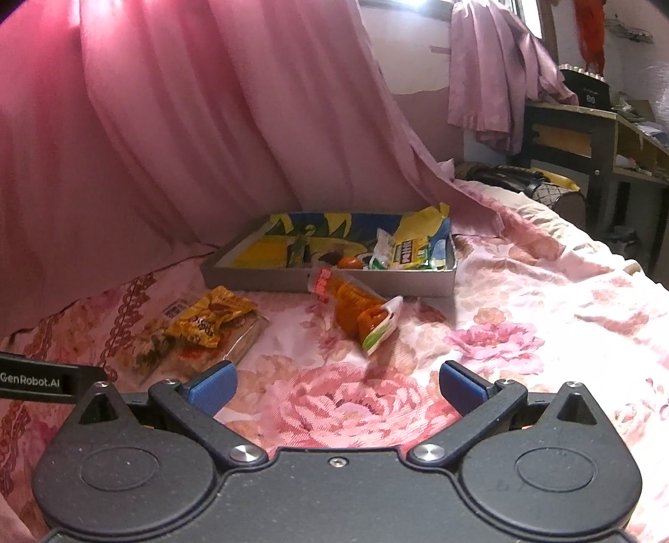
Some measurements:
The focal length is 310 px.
Checking pixel <110, 169> against pixel <411, 281>, the farther from the camera turns out to be pixel <110, 169>.
Pixel <98, 133> and pixel <101, 215> are 17 cm apart.
Relative to the camera, pixel <465, 325> sits at a depth of 35 cm.
The distance from the camera to pixel <77, 298> is 40 cm.
The range from the camera to pixel <446, 110> is 73 cm.
Pixel <98, 133> lies at roughly 42 cm from the camera.
